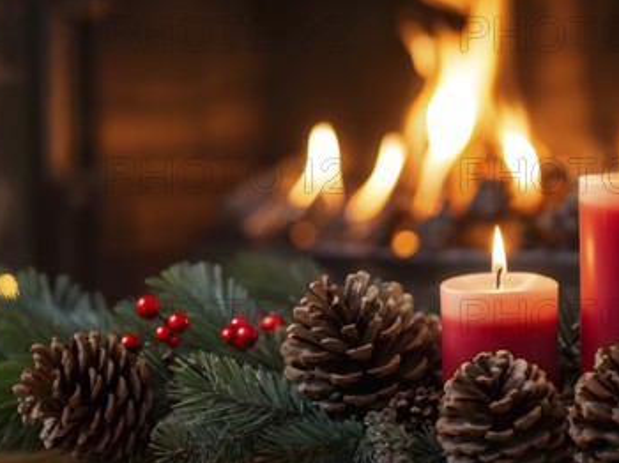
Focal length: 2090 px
Could you work out the distance between the pine cone seen at (359, 345) and the shorter red candle seen at (501, 317)? Use a full sentence. In the real scene, the pine cone seen at (359, 345) and the shorter red candle seen at (501, 317) are separated by 0.09 m, point to point.
Could you work out the distance between the surface at (255, 163) and the surface at (294, 281)? Use a full sentence. In the real scene, the surface at (255, 163) and the surface at (294, 281) are separated by 0.58 m, point to point.
Could you work out the distance between the surface at (448, 177) and the surface at (485, 435)? Use a full sentence. In the real scene, the surface at (448, 177) and the surface at (485, 435) are separated by 0.65 m, point to point.
